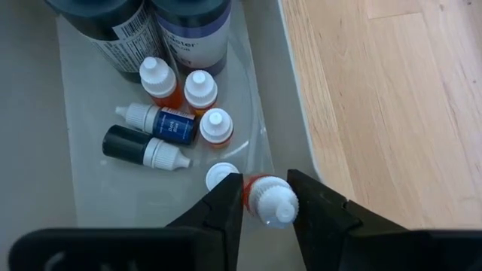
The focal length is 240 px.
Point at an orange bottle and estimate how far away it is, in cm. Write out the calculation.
Pixel: (161, 86)
Opposite edges: (147, 91), (175, 76)
Size in pixels = sqrt((175 - 147)^2 + (91 - 76)^2) = 32 px
Physical size: about 1.7 cm
Distance from the camera = focal length * physical size / size in pixels = 240 * 1.7 / 32 = 12.8 cm
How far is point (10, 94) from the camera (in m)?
0.115
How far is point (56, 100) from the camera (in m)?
0.146
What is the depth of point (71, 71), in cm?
15.5
